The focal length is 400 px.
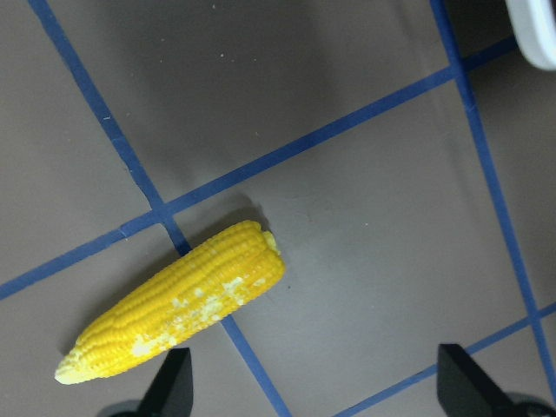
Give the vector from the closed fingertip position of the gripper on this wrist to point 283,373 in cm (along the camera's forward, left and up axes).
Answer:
(17.9, 1.0, -8.0)

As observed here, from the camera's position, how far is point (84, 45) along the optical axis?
0.25 m

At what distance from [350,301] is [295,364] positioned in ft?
0.23

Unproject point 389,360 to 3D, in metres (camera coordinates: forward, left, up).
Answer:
(0.352, -0.096, -0.132)

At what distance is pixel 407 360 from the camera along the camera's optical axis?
0.35m

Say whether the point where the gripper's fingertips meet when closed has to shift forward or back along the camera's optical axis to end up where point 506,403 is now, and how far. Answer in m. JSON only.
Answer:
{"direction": "back", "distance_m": 0.051}

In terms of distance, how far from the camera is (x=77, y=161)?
27.1 centimetres

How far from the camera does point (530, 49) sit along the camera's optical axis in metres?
0.15

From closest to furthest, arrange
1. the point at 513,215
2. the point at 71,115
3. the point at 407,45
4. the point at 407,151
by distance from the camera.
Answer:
the point at 71,115, the point at 407,45, the point at 407,151, the point at 513,215

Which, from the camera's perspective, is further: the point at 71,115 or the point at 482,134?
the point at 482,134

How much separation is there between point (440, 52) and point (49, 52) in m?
0.26

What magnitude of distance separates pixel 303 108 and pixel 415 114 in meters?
0.09

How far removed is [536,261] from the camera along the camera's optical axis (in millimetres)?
348

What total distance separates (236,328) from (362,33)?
24.0 cm

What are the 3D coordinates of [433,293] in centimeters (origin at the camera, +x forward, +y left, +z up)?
(34.1, -13.0, -7.0)

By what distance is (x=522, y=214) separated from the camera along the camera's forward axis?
0.33 meters

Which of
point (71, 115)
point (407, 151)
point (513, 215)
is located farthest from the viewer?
point (513, 215)

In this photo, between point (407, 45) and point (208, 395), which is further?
point (208, 395)

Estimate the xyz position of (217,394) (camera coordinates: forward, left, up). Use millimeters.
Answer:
(335, 52, -154)

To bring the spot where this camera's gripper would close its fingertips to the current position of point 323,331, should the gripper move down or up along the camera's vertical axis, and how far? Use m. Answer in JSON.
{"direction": "down", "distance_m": 0.043}

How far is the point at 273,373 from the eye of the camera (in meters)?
0.34

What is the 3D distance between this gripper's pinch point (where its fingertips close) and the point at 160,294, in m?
0.14

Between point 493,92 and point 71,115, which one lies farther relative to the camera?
point 493,92

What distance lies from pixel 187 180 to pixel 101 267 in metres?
0.09

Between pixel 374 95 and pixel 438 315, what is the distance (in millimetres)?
195

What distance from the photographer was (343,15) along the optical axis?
0.27m

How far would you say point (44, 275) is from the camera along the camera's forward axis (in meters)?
0.29
